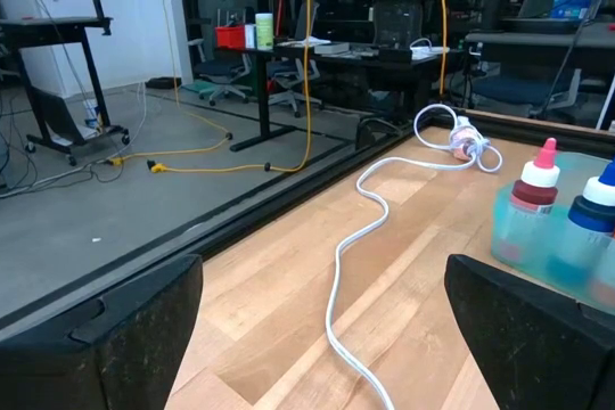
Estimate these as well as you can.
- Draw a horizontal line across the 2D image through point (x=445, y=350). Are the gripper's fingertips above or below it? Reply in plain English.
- In the 2D image, the gripper's fingertips are above point (x=445, y=350).
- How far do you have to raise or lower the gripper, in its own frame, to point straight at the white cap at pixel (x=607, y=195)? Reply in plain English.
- The TCP, moving up or down in the tool frame to center on the white cap at pixel (x=607, y=195), needs to go 33 millimeters down.
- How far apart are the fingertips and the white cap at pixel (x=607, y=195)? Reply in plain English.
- The gap from the gripper tips to the white cap at pixel (x=607, y=195) is around 304 millimeters.
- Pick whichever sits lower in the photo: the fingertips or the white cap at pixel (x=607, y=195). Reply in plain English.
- In the photo, the fingertips appear lower than the white cap at pixel (x=607, y=195).
